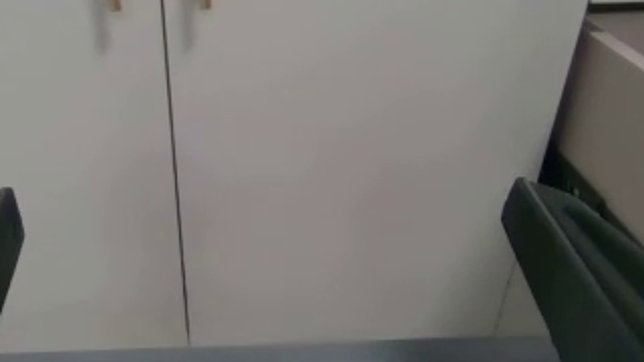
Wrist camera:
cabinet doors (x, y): (159, 87)
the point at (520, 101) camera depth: 74.2 centimeters
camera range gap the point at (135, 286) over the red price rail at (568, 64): no red price rail visible
